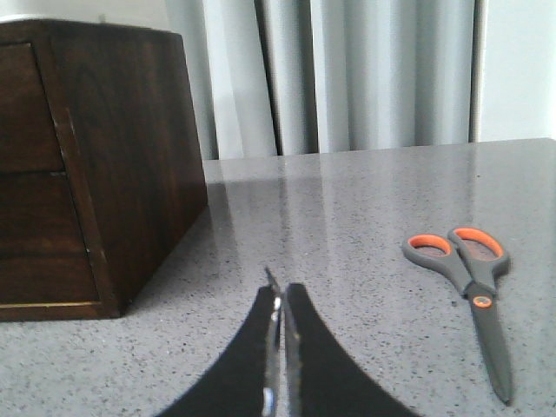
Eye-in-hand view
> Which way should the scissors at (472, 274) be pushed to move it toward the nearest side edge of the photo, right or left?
right
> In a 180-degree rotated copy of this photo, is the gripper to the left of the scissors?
no
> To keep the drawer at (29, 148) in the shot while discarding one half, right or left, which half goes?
right
